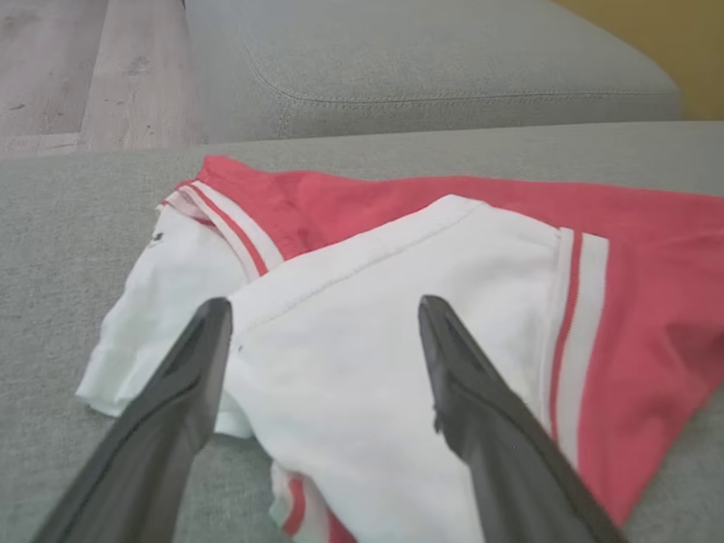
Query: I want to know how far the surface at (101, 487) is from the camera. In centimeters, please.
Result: 5.9 cm, roughly.
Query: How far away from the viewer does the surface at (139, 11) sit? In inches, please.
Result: Close to 60.7 in.
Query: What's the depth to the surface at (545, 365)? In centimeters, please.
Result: The camera is 15.3 cm from the surface at (545, 365).
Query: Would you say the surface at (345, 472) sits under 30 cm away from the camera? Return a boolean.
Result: True
